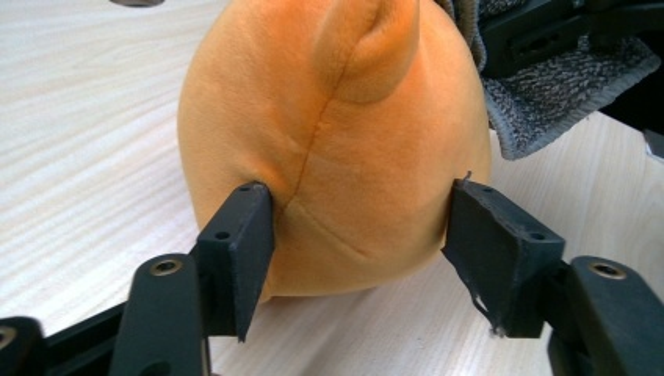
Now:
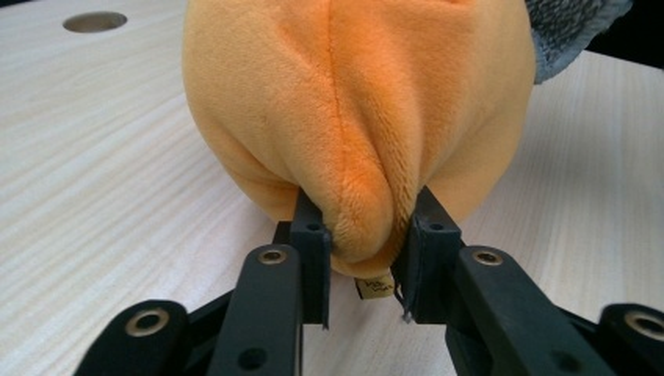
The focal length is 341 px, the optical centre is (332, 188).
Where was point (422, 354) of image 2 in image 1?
[390, 346]
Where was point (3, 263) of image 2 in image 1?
[52, 216]
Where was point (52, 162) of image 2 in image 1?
[93, 130]
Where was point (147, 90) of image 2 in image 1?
[181, 74]
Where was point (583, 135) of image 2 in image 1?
[560, 182]
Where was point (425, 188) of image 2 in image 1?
moved
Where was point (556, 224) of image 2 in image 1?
hidden
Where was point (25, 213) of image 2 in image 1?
[70, 175]
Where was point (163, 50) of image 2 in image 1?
[198, 37]
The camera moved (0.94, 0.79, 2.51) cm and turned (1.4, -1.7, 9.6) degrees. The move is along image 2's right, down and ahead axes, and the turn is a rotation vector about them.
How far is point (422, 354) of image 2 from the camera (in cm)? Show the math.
In image 1: (390, 346)
Lens distortion: small
Without the rotation = (390, 346) rotated by (-1.4, 1.7, -9.6) degrees = (428, 344)
Parallax in y = 344 - 354 = -10 px
Pixels from centre = 344 - 188 = 156 px
Depth = (focal length * move down - pixels from centre * move ahead) / parallax = (341 * 0.79 - 156 * 2.51) / (-10) = (269.39 - 391.56) / (-10) = -122.17 / (-10) = 12.2 cm
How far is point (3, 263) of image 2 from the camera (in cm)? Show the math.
In image 1: (52, 216)
Lens distortion: small
Without the rotation = (52, 216) rotated by (-1.4, 1.7, -9.6) degrees = (76, 268)
Parallax in x = 76 - 3 = 73 px
Pixels from centre = 76 - 332 = -256 px
Depth = (focal length * move right - pixels from centre * move ahead) / parallax = (341 * 0.94 - (-256) * 2.51) / 73 = (320.54 - (-642.56)) / 73 = 963.1 / 73 = 13.2 cm
